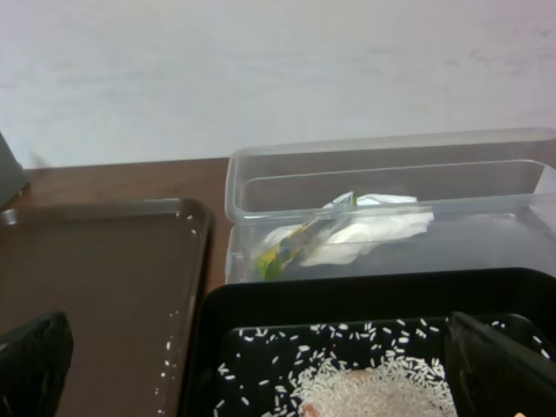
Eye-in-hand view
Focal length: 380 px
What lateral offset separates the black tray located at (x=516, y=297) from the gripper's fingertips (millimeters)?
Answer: It comes to 202 millimeters right.
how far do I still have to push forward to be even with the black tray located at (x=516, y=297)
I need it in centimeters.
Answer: About 16.1 centimeters.
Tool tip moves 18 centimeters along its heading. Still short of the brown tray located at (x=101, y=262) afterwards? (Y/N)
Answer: Y.
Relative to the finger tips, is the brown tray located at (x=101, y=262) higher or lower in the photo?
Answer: The brown tray located at (x=101, y=262) is higher in the photo.
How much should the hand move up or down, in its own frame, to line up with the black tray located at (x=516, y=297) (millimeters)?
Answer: In the gripper's own frame, the vertical correction needed to align with the black tray located at (x=516, y=297) is 111 millimeters down.
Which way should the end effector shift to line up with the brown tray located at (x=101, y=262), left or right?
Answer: Left, as far as I can tell.
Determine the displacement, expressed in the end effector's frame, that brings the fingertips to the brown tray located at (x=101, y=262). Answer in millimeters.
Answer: Go 159 millimeters left, 145 millimeters down and 261 millimeters forward.
